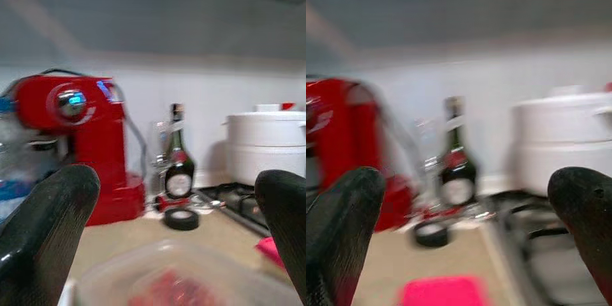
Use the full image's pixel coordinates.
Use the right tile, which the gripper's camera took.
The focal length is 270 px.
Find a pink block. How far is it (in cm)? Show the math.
Pixel: (443, 297)
Opposite edges: (400, 297), (487, 297)
Apparent span = 487 - 400 = 87 px
Real span ≈ 6.3 cm
Depth = focal length × real span / apparent span = 270 × 6.3 / 87 = 19.6 cm
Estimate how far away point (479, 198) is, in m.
0.601
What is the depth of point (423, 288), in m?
0.205
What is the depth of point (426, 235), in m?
0.417
